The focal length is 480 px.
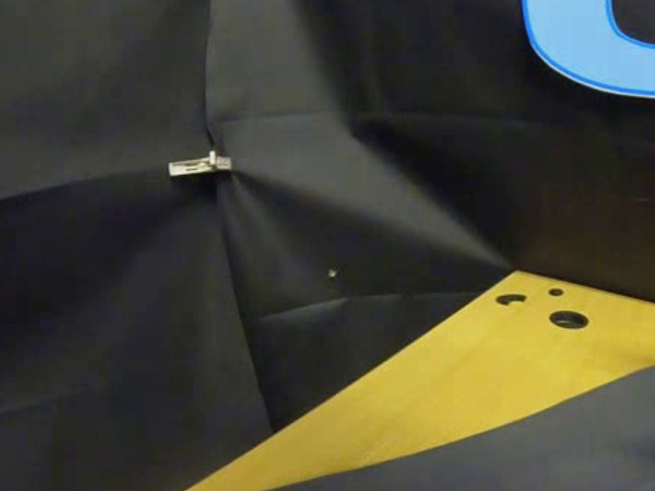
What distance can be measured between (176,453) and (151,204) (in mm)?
427

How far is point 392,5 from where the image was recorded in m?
0.625

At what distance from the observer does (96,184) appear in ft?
1.971

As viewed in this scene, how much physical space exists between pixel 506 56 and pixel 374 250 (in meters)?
0.389

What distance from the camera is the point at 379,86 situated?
70.5 cm

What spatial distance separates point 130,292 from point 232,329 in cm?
17.6

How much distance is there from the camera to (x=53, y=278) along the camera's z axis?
1.872 feet

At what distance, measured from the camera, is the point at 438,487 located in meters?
0.302

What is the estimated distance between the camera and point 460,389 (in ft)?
1.420

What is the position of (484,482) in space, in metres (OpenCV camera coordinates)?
(0.113, 0.202, 0.300)

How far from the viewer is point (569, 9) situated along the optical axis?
1.523 feet

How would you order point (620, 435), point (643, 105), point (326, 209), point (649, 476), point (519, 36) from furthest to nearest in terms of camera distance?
point (326, 209), point (519, 36), point (643, 105), point (620, 435), point (649, 476)

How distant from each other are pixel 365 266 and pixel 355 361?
0.181 metres

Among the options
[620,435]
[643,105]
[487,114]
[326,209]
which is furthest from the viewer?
[326,209]

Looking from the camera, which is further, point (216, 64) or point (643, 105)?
point (216, 64)

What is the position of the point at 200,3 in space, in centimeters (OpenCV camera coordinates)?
(-21.2, -42.0, 61.8)

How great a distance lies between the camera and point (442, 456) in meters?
0.336

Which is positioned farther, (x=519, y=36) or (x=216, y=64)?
(x=216, y=64)

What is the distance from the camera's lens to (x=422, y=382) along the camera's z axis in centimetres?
45.4

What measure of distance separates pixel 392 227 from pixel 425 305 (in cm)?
15.6

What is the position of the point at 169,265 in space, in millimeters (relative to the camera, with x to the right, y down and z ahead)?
(-232, 25, 668)

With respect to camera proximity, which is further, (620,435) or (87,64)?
(87,64)

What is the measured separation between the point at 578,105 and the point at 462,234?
30.4cm
